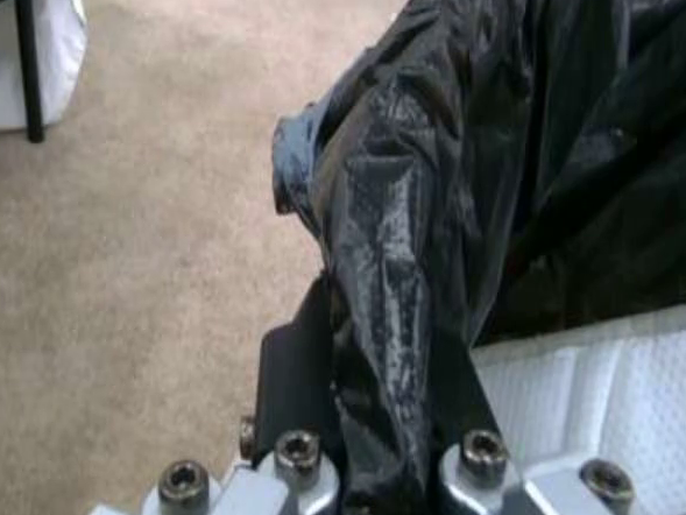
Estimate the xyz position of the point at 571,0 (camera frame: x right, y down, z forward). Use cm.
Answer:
(5.9, -5.0, 15.6)

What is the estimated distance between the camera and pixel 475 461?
94 millimetres

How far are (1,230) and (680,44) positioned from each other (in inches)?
31.09

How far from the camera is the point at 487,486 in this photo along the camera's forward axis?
0.304 ft

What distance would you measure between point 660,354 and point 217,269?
637mm

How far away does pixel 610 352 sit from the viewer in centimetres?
21.5

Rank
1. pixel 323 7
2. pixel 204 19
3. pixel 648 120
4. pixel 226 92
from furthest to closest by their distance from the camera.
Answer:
pixel 323 7 > pixel 204 19 > pixel 226 92 > pixel 648 120

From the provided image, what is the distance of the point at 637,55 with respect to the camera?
17.0 cm

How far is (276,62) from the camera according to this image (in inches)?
51.48

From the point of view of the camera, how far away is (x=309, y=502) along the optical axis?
0.090 m

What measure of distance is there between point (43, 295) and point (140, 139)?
0.344 metres

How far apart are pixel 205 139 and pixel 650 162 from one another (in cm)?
89.7

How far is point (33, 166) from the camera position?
0.845 meters

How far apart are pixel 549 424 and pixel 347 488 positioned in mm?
145

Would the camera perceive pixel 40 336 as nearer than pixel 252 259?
Yes

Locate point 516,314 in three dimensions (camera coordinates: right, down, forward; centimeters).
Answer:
(6.3, 1.6, 21.2)

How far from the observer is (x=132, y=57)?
3.828ft

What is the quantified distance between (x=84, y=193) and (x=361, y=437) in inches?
32.63

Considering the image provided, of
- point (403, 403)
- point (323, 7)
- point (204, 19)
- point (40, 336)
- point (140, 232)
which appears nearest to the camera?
point (403, 403)

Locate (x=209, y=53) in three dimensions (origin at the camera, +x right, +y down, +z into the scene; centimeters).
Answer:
(-29.8, -33.7, 126.7)

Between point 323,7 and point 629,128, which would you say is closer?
point 629,128

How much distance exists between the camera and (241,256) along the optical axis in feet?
2.647

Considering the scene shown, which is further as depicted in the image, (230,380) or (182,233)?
(182,233)
